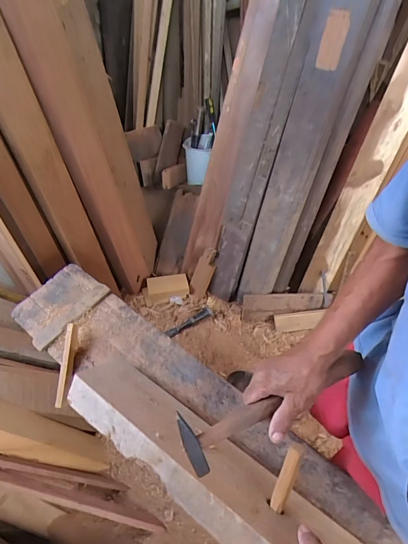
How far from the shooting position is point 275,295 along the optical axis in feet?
4.565

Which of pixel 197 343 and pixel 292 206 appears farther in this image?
pixel 197 343

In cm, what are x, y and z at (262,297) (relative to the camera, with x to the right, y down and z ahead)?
(22.4, 9.8, 138.9)

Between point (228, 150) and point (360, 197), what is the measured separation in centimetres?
48.5

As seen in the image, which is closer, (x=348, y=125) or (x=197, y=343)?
(x=348, y=125)

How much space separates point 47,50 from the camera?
0.824 m

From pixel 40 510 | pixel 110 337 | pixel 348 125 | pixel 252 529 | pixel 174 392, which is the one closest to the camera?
pixel 252 529

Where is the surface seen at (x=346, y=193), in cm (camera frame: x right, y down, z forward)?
(48.5, -26.8, 123.5)

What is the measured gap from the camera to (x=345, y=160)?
1.391 metres

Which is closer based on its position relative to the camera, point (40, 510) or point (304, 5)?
point (40, 510)

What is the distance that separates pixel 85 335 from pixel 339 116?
92.9 cm

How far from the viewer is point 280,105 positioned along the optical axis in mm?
1091

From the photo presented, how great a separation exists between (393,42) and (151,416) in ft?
5.072

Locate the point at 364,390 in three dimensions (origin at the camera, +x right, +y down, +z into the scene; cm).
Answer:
(22.7, 16.8, 51.3)

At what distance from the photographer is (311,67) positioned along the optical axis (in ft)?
3.334

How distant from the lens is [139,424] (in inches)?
21.83

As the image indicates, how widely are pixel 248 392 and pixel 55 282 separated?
56.0cm

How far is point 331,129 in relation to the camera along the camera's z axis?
1.070 meters

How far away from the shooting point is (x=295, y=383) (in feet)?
1.508

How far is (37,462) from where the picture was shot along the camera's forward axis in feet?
2.853

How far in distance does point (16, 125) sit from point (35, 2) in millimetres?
261

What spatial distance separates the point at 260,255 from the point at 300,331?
345mm

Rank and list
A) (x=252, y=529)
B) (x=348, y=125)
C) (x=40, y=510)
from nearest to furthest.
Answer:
(x=252, y=529)
(x=40, y=510)
(x=348, y=125)
